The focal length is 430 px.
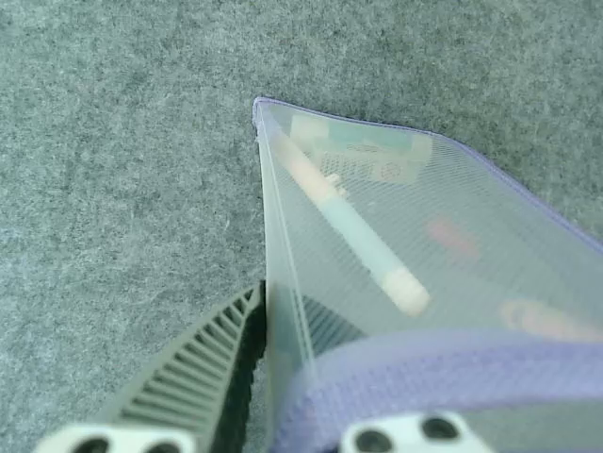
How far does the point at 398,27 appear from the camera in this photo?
0.24m

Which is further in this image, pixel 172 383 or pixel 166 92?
pixel 166 92

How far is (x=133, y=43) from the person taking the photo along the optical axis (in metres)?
0.21

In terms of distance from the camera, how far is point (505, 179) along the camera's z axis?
265 millimetres

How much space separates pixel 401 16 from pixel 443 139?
7.3cm

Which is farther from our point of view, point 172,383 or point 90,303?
point 90,303

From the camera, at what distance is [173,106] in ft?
0.72

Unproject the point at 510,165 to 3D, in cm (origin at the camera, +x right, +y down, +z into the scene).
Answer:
(13.2, -3.5, 26.4)

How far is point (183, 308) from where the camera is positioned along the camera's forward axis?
241mm

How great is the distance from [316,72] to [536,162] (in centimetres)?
14.6

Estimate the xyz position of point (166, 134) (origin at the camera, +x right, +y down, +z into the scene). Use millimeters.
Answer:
(-66, -45, 221)

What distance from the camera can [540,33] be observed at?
0.807 ft

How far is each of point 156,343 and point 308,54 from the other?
178 mm

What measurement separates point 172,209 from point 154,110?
2.03 inches

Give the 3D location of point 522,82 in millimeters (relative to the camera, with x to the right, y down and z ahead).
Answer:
(134, -82, 253)

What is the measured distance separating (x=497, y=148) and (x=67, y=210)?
9.67 inches

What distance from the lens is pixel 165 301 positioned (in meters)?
0.24

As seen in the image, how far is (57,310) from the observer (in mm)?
227

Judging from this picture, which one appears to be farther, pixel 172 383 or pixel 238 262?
pixel 238 262

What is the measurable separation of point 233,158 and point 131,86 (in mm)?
61

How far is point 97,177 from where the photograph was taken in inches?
8.72
